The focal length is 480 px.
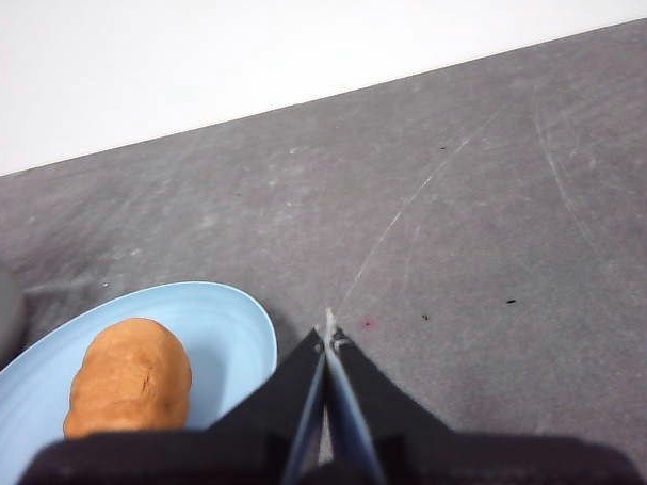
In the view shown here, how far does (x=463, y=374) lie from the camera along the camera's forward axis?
260 mm

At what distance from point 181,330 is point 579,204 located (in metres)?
0.305

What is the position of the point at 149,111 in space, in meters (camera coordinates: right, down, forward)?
(-0.279, -0.211, 0.778)

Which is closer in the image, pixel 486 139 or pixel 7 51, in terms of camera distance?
pixel 486 139

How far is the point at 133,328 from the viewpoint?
269 mm

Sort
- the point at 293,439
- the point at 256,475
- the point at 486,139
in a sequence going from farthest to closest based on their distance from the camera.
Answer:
the point at 486,139 > the point at 293,439 > the point at 256,475

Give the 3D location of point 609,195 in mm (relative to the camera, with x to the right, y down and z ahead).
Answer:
(212, -35, 358)

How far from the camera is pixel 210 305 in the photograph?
345 millimetres

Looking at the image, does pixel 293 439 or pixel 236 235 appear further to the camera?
pixel 236 235

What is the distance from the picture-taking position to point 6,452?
28.9 cm

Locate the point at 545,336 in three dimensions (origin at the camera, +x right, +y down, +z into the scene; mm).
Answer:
(123, 52, 267)

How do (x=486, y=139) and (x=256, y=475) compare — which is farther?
(x=486, y=139)

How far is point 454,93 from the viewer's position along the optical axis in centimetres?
62.0

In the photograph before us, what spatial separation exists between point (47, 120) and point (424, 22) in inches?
24.13

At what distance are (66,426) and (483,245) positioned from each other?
0.911 ft

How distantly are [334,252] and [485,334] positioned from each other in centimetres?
14.5

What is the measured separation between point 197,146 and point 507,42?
0.477m

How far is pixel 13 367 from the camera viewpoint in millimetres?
323

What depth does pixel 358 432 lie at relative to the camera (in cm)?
8.3

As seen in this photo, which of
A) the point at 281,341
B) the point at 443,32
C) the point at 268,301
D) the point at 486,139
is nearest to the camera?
the point at 281,341

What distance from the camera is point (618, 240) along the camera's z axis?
0.315m

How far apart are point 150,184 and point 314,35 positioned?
0.324m

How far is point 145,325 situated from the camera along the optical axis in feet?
0.893
